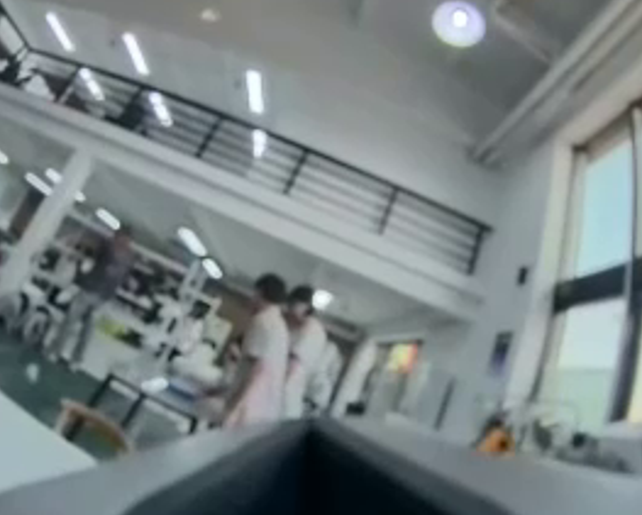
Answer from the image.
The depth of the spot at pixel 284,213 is 164 in.
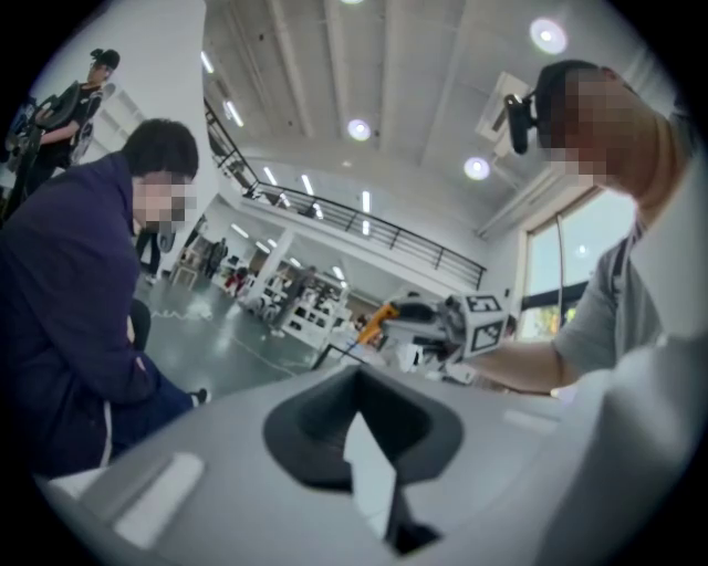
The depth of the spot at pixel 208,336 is 61 in.
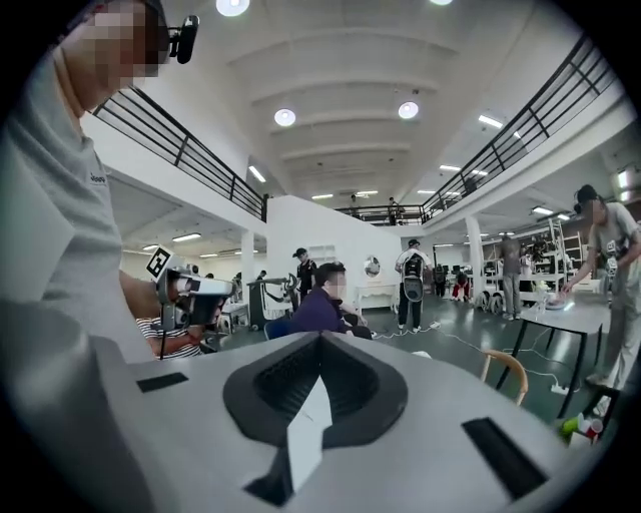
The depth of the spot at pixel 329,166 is 254 in.
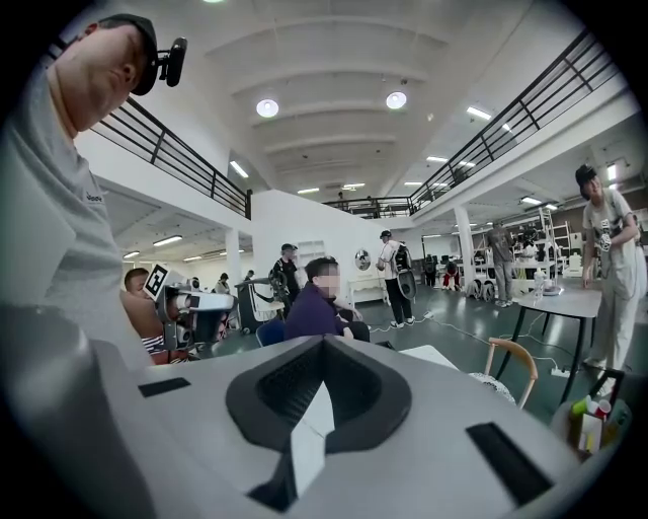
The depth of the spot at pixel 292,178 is 287 in.
